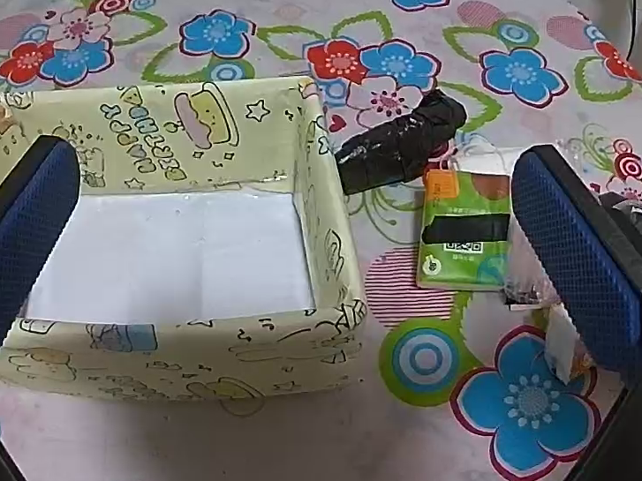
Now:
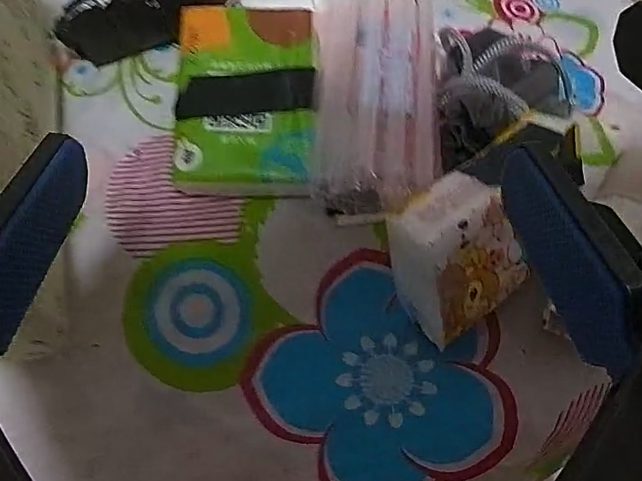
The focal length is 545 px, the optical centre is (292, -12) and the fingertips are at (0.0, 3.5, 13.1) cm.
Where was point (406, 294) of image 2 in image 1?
[551, 352]
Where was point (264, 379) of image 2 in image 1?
[463, 399]
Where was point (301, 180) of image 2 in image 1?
[498, 283]
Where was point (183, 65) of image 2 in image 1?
[428, 207]
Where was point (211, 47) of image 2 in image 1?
[448, 197]
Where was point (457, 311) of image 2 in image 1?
[580, 363]
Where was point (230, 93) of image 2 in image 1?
[459, 227]
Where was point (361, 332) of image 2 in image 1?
[520, 373]
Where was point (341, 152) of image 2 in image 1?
[524, 267]
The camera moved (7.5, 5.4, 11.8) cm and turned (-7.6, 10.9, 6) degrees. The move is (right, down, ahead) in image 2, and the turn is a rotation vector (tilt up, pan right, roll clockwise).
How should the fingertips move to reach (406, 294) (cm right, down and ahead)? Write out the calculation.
Same point in image 1: (551, 352)
Lens distortion: too large to triangulate
Depth ≈ 14.6 cm
Right of the camera ≈ 3.5 cm
Down from the camera ≈ 9.4 cm
From the fingertips = (right, down, depth) − fingertips = (3.5, 9.4, 14.6) − (0.0, 3.5, 13.1) = (3.5, 5.9, 1.5) cm
Is that point where the fingertips would close? no
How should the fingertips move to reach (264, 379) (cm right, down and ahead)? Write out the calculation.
Same point in image 1: (463, 399)
Lens distortion: too large to triangulate
Depth ≈ 14.1 cm
Right of the camera ≈ -0.9 cm
Down from the camera ≈ 12.5 cm
From the fingertips = (right, down, depth) − fingertips = (-0.9, 12.5, 14.1) − (0.0, 3.5, 13.1) = (-0.9, 9.0, 1.0) cm
Is that point where the fingertips would close? no
